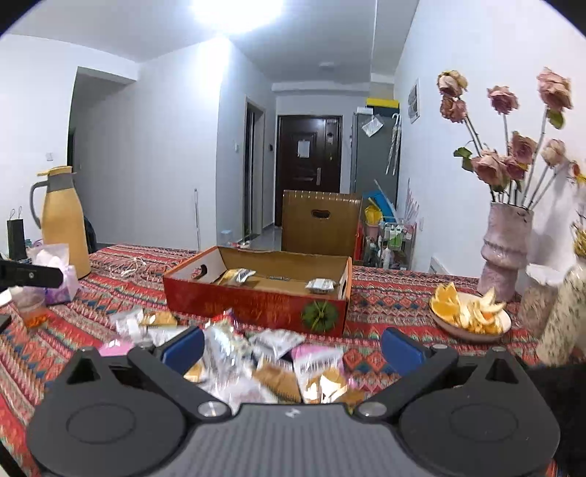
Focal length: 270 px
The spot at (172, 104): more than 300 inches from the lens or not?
No

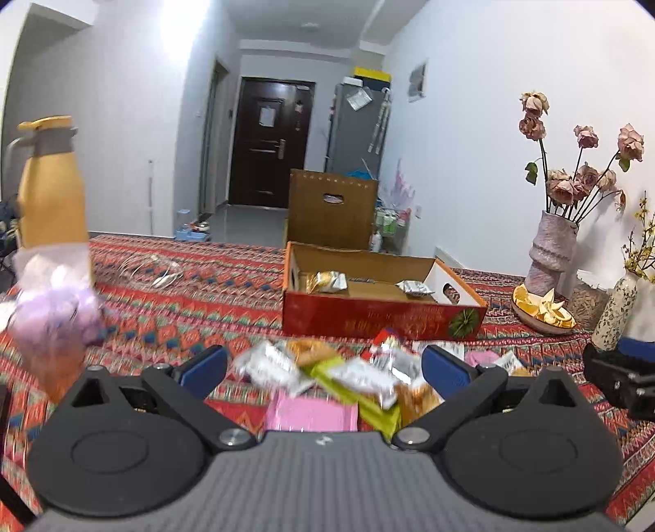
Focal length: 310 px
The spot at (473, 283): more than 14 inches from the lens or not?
Yes

